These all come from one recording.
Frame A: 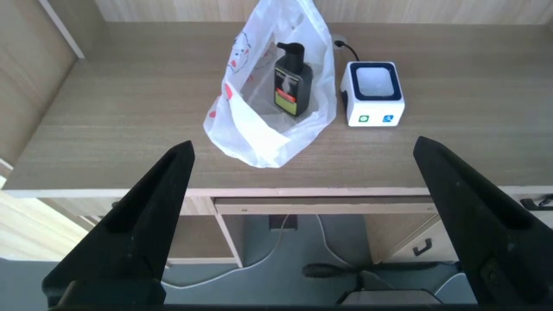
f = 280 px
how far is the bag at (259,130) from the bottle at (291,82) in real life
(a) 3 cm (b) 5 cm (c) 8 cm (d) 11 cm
d
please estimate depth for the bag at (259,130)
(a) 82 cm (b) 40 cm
b
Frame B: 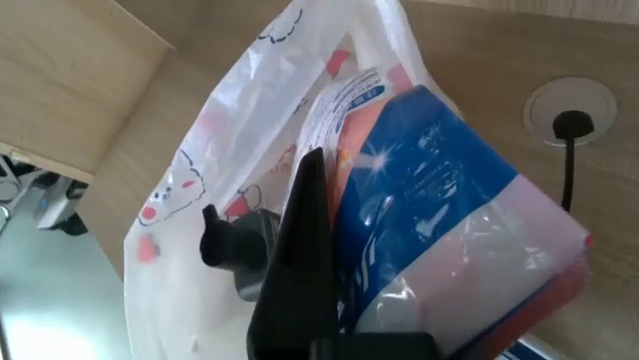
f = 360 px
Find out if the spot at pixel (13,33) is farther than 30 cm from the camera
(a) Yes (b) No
a
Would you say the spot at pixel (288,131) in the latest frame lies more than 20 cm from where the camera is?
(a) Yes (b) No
a
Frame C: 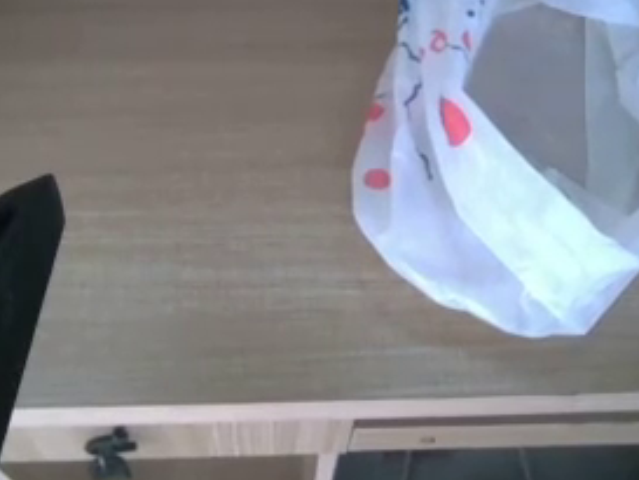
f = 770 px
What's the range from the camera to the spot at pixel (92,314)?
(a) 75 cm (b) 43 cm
b
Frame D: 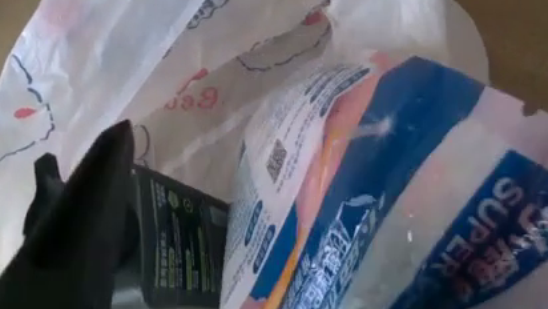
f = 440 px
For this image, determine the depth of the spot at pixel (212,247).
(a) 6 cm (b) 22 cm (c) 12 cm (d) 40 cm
b
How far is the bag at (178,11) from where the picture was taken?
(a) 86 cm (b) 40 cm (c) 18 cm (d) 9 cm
c
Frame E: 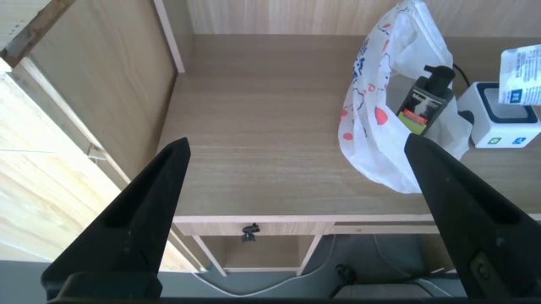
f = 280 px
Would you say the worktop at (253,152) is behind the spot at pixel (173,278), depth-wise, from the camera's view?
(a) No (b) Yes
a
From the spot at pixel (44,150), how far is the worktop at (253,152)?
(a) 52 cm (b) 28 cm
b
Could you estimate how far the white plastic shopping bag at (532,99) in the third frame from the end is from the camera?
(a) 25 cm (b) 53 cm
b
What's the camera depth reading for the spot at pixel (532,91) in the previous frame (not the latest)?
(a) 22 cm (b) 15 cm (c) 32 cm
a
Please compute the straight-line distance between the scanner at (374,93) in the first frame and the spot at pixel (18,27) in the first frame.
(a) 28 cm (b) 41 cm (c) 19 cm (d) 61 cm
d
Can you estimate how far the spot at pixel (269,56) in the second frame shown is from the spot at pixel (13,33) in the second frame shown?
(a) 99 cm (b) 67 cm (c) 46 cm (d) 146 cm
c
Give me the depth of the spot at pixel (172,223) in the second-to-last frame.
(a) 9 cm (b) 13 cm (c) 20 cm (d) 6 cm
c
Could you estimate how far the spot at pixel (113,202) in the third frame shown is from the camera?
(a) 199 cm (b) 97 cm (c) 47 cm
c
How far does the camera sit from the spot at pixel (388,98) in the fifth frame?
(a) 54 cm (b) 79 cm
a
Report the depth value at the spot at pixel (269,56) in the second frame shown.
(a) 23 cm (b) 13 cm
a
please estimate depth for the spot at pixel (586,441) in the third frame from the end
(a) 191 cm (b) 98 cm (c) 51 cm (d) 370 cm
c
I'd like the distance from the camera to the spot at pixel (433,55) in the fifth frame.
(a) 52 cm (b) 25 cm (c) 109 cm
a
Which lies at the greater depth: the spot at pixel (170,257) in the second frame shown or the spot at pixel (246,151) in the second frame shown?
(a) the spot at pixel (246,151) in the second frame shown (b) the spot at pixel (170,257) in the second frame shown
b
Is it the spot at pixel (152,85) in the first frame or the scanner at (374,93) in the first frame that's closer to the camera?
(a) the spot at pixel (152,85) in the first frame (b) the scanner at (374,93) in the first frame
b
